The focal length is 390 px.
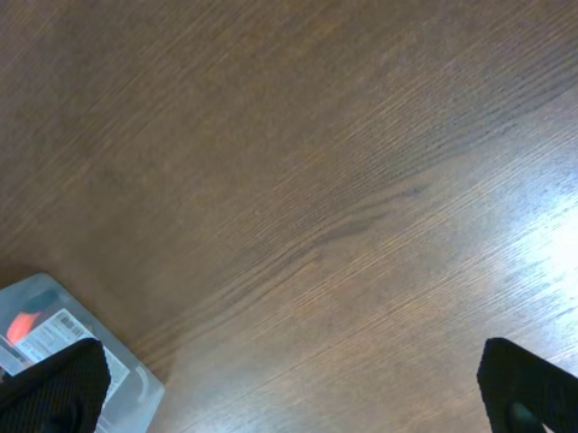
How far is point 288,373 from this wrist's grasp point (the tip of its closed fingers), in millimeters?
283

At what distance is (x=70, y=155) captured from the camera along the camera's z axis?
1.062ft

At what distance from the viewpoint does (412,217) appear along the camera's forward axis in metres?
0.305

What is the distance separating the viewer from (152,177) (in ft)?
1.052

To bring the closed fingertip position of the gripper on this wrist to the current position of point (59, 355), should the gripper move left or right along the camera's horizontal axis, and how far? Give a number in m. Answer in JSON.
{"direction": "left", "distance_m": 0.047}

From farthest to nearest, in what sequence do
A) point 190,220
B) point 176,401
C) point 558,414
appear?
point 176,401
point 190,220
point 558,414

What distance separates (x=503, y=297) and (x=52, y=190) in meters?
0.388

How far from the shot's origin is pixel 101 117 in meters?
0.312

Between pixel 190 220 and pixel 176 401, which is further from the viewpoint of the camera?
pixel 176 401

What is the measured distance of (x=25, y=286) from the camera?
334 mm

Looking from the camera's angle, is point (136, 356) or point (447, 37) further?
point (136, 356)

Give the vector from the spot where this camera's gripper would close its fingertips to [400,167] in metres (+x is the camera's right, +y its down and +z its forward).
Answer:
(0.085, -0.071, 0.201)

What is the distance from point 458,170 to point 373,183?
63 millimetres

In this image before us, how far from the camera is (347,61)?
280 mm

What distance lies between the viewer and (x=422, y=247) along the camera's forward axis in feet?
1.020

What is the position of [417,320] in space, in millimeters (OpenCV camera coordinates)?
(108, 88, 328)

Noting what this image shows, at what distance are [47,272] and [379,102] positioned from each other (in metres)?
0.327

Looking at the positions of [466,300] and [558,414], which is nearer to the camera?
[558,414]

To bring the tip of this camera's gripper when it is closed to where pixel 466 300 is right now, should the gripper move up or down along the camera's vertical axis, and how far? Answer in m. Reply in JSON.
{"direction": "down", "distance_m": 0.034}

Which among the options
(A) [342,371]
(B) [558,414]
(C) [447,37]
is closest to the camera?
(B) [558,414]

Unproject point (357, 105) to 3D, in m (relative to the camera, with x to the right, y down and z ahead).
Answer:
(0.050, -0.082, 0.288)

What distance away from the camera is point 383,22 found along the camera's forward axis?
271mm

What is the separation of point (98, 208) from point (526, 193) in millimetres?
345

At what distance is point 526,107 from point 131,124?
0.296 m

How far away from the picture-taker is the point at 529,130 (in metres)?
0.279

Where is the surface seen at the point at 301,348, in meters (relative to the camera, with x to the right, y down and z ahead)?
(0.011, 0.117, 0.348)

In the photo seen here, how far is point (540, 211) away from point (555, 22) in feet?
0.430
